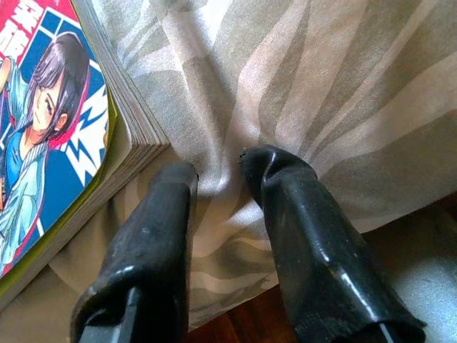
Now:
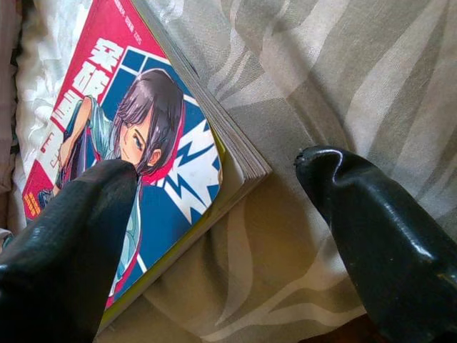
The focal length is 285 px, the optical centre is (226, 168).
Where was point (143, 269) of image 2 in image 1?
[41, 232]
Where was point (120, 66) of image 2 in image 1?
[39, 27]
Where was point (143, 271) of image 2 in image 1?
[40, 235]
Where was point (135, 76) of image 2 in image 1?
[51, 39]
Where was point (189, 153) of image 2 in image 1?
[89, 118]
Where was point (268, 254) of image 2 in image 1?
hidden
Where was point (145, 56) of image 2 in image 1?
[61, 19]
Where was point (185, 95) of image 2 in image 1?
[90, 60]
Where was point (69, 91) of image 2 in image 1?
out of view
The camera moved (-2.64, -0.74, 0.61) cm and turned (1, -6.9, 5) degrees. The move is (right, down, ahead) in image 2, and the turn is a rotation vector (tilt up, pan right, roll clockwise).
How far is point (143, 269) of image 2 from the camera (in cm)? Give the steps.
Same point in image 1: (41, 232)
Lens distortion: small
Without the rotation = (41, 232) rotated by (-1, 6.9, -5) degrees = (92, 246)
Disparity in x = 92 - 143 = -51 px
Pixels from centre = 92 - 226 = -134 px
Depth = (focal length * move right - pixels from centre * move ahead) / disparity = (285 * (-2.64) - (-134) * 0.61) / (-51) = (-752.4 - (-81.74)) / (-51) = -670.66 / (-51) = 13.2 cm
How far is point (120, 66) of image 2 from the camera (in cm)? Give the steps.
Same point in image 1: (39, 27)
Lens distortion: small
Without the rotation = (39, 27) rotated by (-1, 6.9, -5) degrees = (76, 57)
Disparity in x = 76 - 120 = -44 px
Pixels from centre = 76 - 226 = -150 px
Depth = (focal length * move right - pixels from centre * move ahead) / disparity = (285 * (-2.64) - (-150) * 0.61) / (-44) = (-752.4 - (-91.5)) / (-44) = -660.9 / (-44) = 15.0 cm
